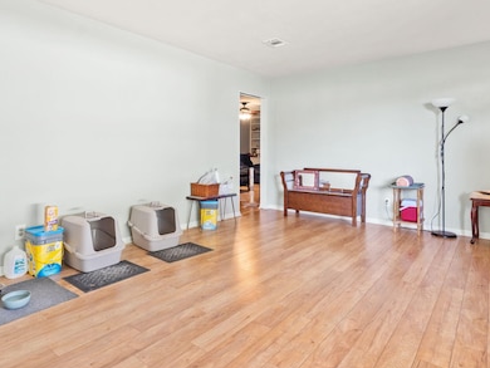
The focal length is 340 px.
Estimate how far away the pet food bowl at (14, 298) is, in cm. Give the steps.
Edge pixels: (2, 303), (31, 296)
True size ≈ 20.5 cm
Size in pixels = √((31 − 2)² + (303 − 296)²) = 30 px
Depth = focal length × true size / size in pixels = 340 × 20.5 / 30 = 232.3 cm
